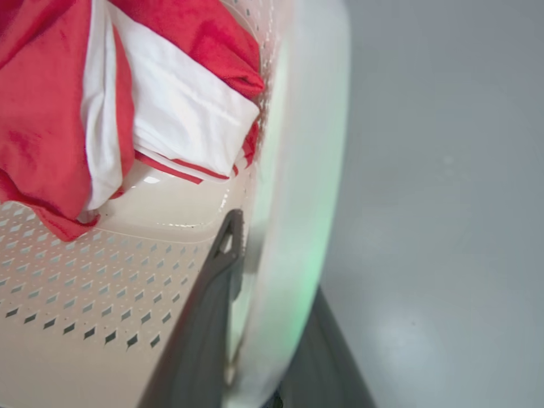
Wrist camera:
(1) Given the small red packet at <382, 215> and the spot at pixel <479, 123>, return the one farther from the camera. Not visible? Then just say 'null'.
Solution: null
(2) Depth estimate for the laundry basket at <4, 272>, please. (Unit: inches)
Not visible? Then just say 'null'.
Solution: It's 7.5 in away.
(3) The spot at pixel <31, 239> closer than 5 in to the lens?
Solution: No.
